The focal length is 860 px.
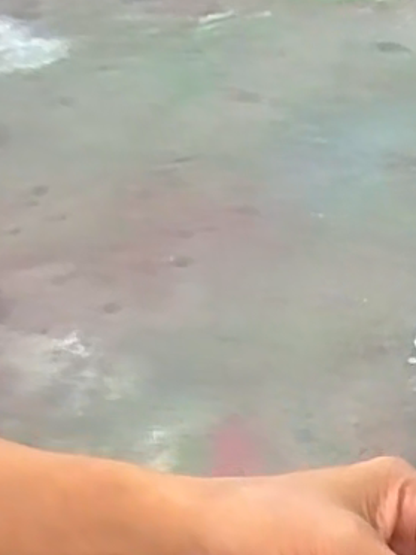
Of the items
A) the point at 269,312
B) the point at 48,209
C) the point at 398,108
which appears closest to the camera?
the point at 269,312

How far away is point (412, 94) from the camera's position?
4.105ft

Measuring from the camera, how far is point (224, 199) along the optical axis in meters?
1.08

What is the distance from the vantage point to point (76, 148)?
47.09 inches

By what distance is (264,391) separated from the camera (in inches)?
34.03

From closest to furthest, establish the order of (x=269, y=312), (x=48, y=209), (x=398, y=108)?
1. (x=269, y=312)
2. (x=48, y=209)
3. (x=398, y=108)

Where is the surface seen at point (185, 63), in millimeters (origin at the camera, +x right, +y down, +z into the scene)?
(-29, -306, 1303)

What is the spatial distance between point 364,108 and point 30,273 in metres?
0.53

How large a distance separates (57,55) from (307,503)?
115.2 cm

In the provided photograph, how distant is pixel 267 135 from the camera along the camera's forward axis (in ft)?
3.93

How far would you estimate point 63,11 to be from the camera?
1.46 m

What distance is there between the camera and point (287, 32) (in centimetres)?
135.8

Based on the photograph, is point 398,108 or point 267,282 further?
point 398,108

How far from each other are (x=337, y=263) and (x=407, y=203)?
5.65 inches

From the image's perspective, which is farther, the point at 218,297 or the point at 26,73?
the point at 26,73

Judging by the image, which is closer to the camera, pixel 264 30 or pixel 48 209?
pixel 48 209

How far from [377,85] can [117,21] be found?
1.432 ft

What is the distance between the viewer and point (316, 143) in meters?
1.18

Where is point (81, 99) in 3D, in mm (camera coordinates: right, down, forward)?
(-174, -245, 1263)

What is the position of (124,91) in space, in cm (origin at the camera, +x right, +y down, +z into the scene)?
(-11.4, -25.7, 126.3)

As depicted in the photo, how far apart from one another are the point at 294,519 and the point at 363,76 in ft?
3.57

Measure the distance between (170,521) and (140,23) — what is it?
47.59 inches

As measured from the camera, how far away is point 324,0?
4.691 ft
